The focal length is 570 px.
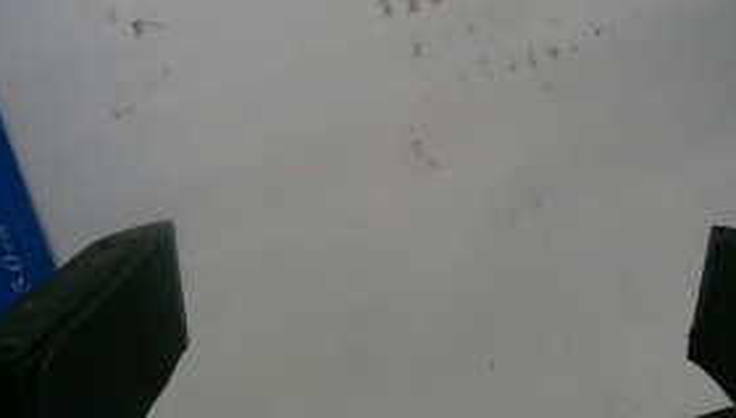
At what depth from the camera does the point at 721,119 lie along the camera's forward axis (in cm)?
26.1

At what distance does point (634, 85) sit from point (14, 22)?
0.296 metres

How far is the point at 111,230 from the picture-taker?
27.7cm

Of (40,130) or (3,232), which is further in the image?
(40,130)

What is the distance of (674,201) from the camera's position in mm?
264

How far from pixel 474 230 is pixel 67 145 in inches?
7.85

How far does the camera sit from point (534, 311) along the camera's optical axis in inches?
10.59

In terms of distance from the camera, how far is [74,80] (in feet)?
0.901

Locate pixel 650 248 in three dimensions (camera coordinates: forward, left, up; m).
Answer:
(0.265, -0.133, -0.019)

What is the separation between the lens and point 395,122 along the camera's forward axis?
26.8 centimetres

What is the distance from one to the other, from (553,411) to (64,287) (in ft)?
0.817

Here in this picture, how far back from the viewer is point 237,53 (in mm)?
270

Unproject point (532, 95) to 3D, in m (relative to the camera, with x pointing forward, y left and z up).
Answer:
(0.265, -0.077, 0.053)

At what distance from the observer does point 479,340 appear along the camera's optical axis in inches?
10.66

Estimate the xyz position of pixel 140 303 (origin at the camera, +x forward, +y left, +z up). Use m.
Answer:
(0.084, 0.033, -0.014)

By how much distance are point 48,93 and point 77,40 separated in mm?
29

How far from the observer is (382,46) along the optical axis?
0.876ft

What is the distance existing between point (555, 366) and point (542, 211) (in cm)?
7.4
